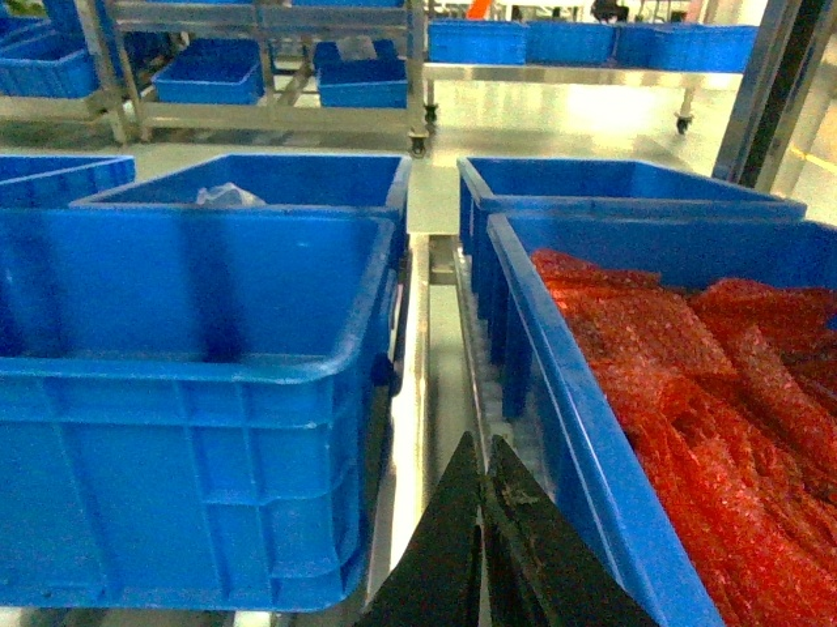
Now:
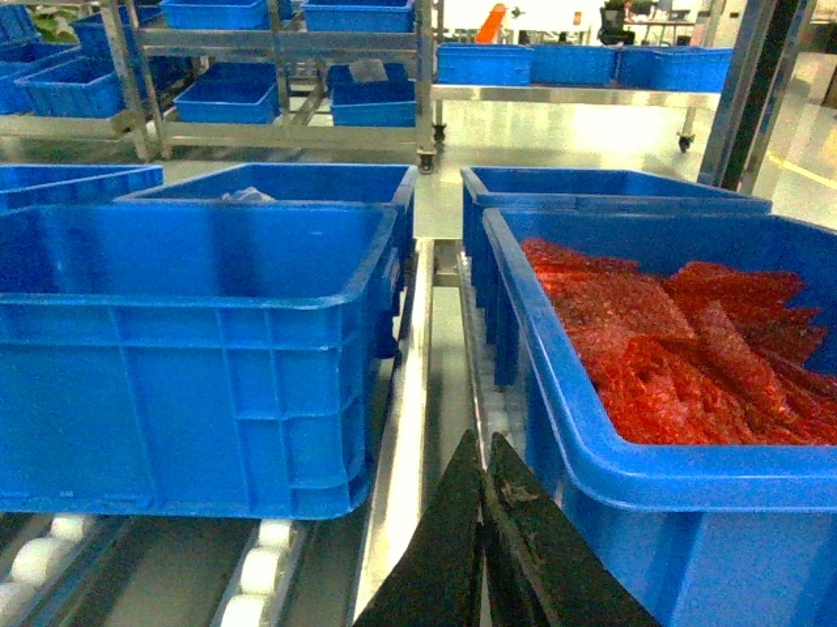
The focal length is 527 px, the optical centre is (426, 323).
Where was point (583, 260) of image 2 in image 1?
[601, 274]
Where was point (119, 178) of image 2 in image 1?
[85, 172]
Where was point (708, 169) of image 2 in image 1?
[725, 160]
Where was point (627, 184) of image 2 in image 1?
[637, 179]
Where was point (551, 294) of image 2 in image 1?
[567, 317]
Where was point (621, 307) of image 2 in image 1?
[647, 333]
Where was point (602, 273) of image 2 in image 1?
[622, 289]
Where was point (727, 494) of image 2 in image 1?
out of view
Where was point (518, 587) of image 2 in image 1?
on the gripper
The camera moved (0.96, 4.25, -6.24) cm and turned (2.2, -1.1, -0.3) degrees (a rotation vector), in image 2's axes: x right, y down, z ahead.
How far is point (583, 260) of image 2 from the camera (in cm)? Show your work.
Same point in image 1: (601, 274)
Lens distortion: small
Without the rotation = (601, 274) rotated by (-2.2, 1.1, 0.3) degrees = (612, 295)
Shift in y = 295 - 260 = 35 px
Pixels from centre = 295 - 323 = -28 px
Depth = (focal length * move down - pixels from centre * move ahead) / shift = (527 * 4.25 - (-28) * (-6.24)) / 35 = (2239.75 - 174.72) / 35 = 2065.03 / 35 = 59.0 cm
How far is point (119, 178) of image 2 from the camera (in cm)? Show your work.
Same point in image 1: (85, 172)
Lens distortion: small
Without the rotation = (85, 172) rotated by (-2.2, 1.1, 0.3) degrees = (103, 194)
Shift in x = 103 - 119 = -16 px
Pixels from centre = 103 - 426 = -323 px
Depth = (focal length * move right - pixels from centre * move ahead) / shift = (527 * 0.96 - (-323) * (-6.24)) / (-16) = (505.92 - 2015.52) / (-16) = -1509.6 / (-16) = 94.3 cm
